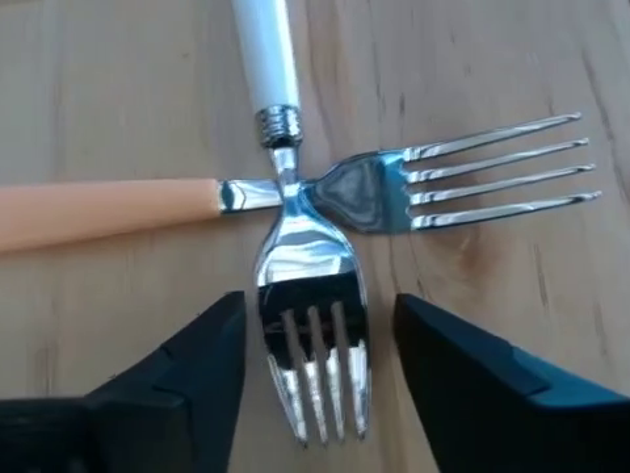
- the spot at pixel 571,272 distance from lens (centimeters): 11
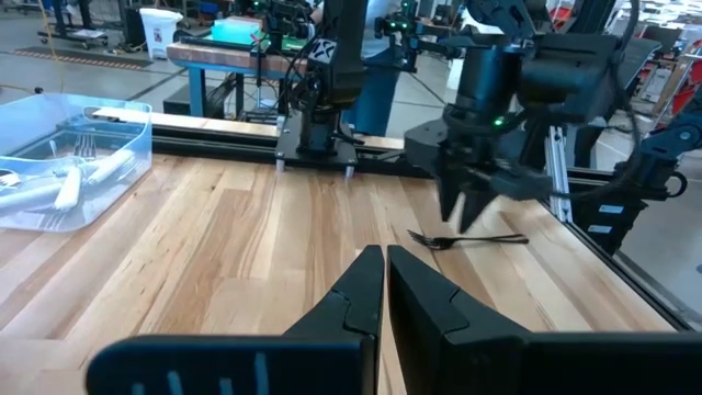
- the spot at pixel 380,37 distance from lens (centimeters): 164
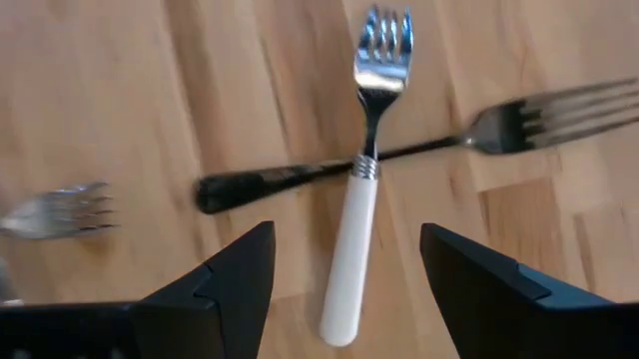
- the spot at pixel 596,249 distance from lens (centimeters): 16
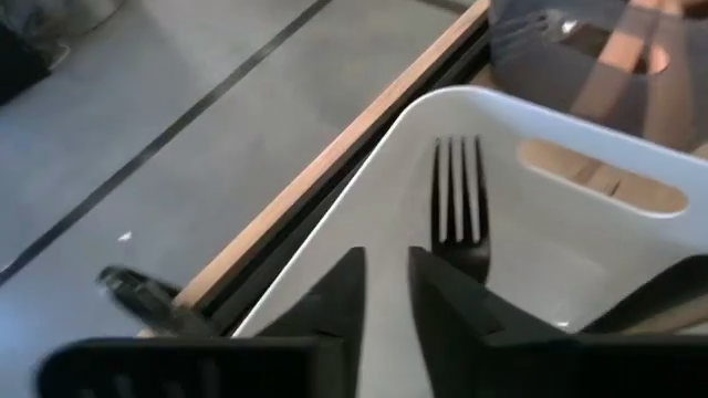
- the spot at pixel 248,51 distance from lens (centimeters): 166
